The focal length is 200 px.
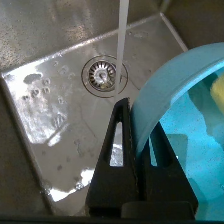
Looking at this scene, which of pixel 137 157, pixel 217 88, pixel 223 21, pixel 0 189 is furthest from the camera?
pixel 223 21

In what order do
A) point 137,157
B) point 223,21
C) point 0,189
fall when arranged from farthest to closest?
point 223,21 > point 0,189 > point 137,157

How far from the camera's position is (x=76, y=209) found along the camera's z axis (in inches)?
16.14

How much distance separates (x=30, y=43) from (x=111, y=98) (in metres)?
0.218

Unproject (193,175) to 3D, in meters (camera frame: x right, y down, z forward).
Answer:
(0.067, 0.053, 0.164)

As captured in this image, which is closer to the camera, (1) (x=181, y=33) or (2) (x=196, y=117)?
(2) (x=196, y=117)

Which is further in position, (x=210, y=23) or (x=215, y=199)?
(x=210, y=23)

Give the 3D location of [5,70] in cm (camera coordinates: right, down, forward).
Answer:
(-25.3, -9.8, 47.4)

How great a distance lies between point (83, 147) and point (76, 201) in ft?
0.369

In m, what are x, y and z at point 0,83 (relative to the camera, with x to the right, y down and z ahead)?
(-0.260, -0.066, 0.465)

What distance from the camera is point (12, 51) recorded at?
43.4 cm

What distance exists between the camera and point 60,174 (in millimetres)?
431

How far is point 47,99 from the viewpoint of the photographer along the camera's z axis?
1.556ft

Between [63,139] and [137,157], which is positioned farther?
[63,139]

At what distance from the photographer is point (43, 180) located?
0.427 m

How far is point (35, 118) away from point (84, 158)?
145mm

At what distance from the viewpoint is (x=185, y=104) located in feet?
0.505

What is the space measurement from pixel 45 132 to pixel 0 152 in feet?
0.453

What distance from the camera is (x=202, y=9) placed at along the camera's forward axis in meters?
0.422

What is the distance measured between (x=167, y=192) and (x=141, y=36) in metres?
0.507

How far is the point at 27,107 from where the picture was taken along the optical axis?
1.526ft

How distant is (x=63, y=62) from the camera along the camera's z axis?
0.499m

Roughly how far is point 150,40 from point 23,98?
13.71 inches
